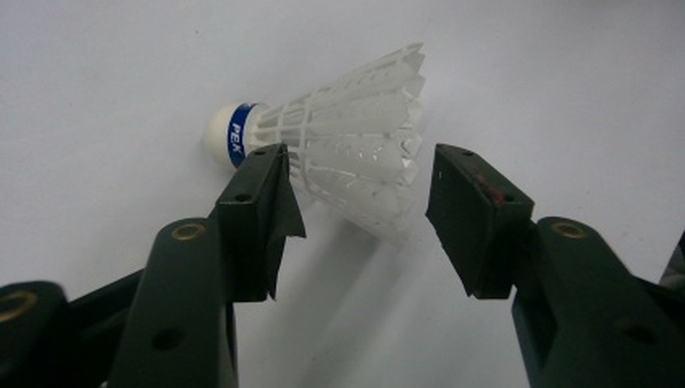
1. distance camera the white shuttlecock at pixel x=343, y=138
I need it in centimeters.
The camera is 8.9 centimeters from the white shuttlecock at pixel x=343, y=138.
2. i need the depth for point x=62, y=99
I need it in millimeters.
It's about 143 millimeters away.
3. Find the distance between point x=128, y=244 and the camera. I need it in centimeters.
The camera is 13.4 centimeters from point x=128, y=244.
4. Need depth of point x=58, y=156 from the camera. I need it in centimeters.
About 13.9 centimeters.
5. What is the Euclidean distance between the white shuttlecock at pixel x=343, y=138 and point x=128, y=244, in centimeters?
It comes to 10.0 centimeters.
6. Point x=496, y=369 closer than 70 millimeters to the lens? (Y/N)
N
